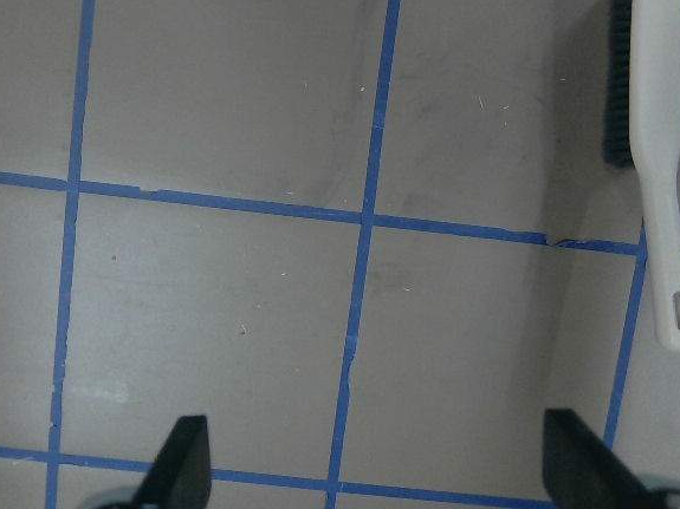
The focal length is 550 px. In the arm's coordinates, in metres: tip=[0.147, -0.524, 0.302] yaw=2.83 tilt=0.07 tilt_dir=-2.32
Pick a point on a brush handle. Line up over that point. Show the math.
Brush handle: pixel (666, 261)
Spot straight below the gripper: (338, 280)
Gap right in the image ≈ 0.233 m
Gap up in the image ≈ 0.017 m
Image right, in the arm's axes = (cos(yaw), sin(yaw)) = (cos(2.83), sin(2.83)) = (-0.952, 0.307)
Image up, in the arm's axes = (-sin(yaw), cos(yaw)) = (-0.307, -0.952)
Move = gap right × image right + gap up × image up = 0.233 × (-0.952, 0.307) + 0.017 × (-0.307, -0.952) = (-0.227, 0.055) m
Target = tip + move = (0.147, -0.524) + (-0.227, 0.055) = (-0.080, -0.469) m
Distance to move = √((-0.227)² + 0.055²) = 0.234 m
Lined up before the move (within 0.02 m)? 0.234 ≥ 0.02, so no
